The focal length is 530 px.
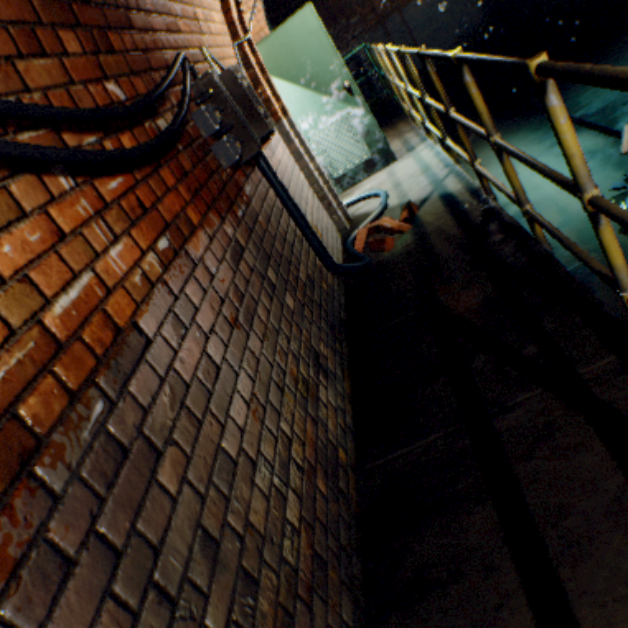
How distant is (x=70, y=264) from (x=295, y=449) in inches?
45.1

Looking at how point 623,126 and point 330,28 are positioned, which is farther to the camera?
point 330,28

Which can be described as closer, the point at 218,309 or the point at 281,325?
the point at 218,309

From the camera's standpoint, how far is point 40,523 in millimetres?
939

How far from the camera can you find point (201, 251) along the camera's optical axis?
2.23 meters

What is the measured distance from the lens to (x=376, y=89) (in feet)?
43.3

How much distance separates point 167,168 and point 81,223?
866mm

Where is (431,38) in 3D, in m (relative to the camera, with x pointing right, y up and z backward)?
(2.69, 6.34, -12.72)

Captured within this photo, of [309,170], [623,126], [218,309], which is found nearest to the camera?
[218,309]

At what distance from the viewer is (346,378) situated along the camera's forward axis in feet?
10.8

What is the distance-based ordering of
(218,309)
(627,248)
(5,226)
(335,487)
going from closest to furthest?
(5,226)
(218,309)
(335,487)
(627,248)

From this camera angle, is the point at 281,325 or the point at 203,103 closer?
the point at 281,325

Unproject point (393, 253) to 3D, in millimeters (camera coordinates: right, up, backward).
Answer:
(679, 517, -4647)

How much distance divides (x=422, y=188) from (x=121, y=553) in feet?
16.7

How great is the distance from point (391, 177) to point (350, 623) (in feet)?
18.6

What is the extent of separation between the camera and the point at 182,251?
205cm

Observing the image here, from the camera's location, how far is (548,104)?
182cm

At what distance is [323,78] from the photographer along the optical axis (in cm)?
675

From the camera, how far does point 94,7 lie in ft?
7.27

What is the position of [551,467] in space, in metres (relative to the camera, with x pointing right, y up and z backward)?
(0.90, -0.59, -2.00)

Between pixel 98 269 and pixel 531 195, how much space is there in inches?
235

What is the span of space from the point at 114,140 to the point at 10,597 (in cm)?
158

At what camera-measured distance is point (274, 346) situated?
8.06 ft
